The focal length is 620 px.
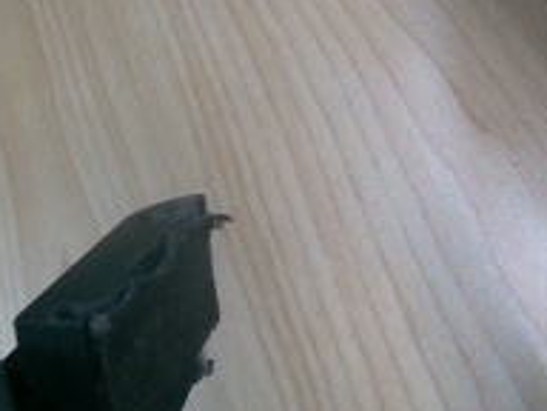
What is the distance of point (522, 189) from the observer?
16.5 centimetres

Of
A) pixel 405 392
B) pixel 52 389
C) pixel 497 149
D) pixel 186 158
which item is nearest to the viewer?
pixel 52 389

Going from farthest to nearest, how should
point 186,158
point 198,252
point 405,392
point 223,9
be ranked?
1. point 223,9
2. point 186,158
3. point 405,392
4. point 198,252

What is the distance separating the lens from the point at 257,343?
0.549 ft

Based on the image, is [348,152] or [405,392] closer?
[405,392]

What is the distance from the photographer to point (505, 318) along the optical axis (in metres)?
0.152

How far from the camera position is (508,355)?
14.9 cm

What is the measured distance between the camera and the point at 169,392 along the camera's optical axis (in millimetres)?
83

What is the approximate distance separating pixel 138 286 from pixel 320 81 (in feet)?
0.446

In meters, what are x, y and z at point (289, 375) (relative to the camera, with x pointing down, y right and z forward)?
(0.044, 0.005, 0.162)

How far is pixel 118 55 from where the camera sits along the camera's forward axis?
222 mm

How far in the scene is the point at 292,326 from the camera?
0.548 ft

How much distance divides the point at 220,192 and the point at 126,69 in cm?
6.0

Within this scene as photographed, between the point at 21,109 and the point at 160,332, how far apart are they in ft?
0.540

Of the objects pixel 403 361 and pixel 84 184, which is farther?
pixel 84 184

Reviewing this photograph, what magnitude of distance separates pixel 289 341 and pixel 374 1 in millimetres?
116

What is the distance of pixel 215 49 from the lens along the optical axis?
0.214 m

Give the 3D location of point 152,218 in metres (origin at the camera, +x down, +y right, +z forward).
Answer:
(0.002, -0.016, 0.091)

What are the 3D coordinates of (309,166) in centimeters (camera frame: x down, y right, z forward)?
(-1.1, 1.1, 18.6)

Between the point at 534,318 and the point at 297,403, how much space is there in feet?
0.210

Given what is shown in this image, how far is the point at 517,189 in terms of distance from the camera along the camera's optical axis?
16.6 centimetres
